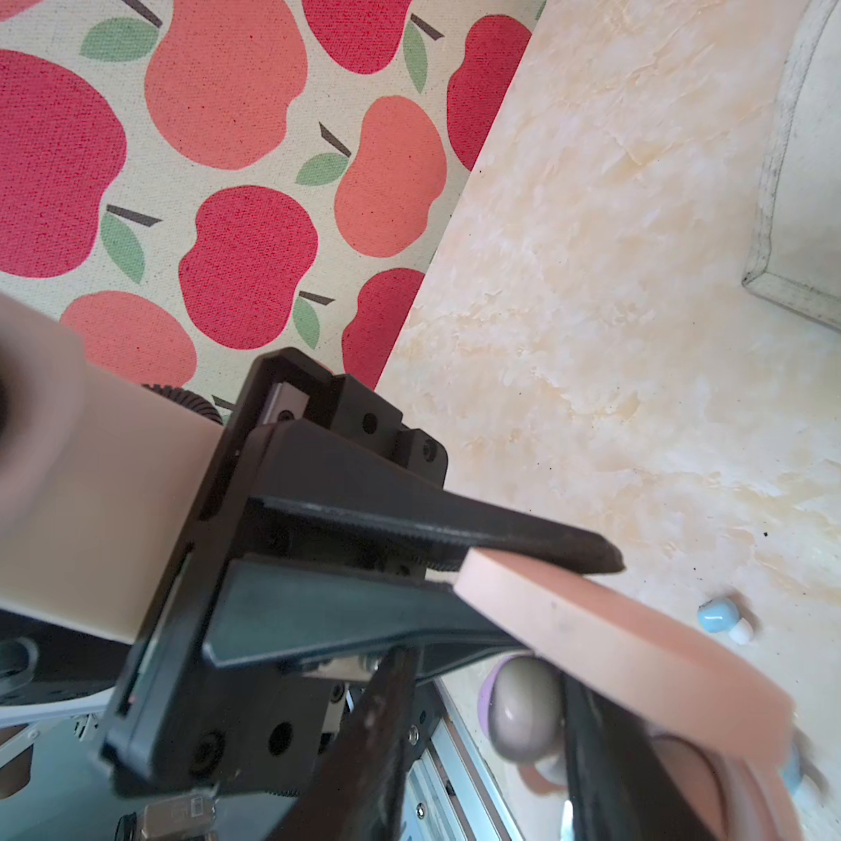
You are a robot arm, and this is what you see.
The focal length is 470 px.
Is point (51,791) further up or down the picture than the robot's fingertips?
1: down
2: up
1
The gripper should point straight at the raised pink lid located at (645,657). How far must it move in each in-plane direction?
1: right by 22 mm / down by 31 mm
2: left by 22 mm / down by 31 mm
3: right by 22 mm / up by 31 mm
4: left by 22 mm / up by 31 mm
3
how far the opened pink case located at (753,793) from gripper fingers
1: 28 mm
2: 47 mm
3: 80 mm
2
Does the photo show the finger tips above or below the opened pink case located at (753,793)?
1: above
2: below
1
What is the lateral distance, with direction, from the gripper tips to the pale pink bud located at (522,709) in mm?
Right by 7 mm.
